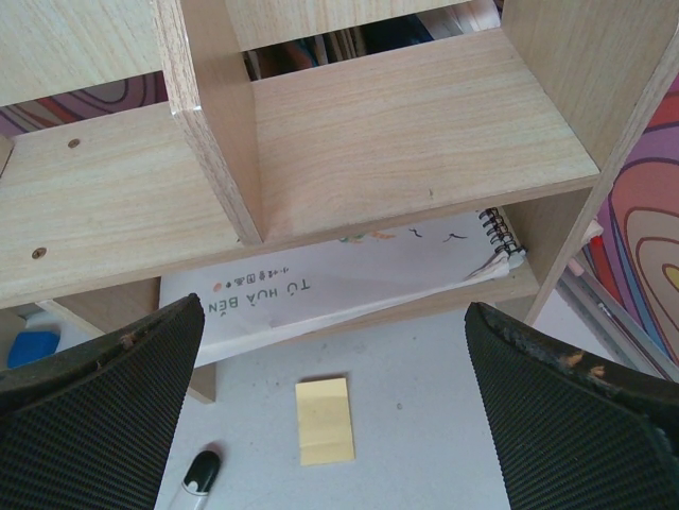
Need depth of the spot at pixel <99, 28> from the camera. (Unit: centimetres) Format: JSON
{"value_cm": 25.2}
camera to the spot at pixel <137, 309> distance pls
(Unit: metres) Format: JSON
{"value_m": 0.322}
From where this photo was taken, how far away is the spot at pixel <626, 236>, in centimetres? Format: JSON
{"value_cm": 42.2}
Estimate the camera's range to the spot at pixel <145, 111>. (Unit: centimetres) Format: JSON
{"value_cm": 30.6}
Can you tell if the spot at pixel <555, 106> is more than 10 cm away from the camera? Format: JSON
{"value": true}
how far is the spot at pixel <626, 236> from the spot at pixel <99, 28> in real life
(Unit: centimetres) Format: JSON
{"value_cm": 48.3}
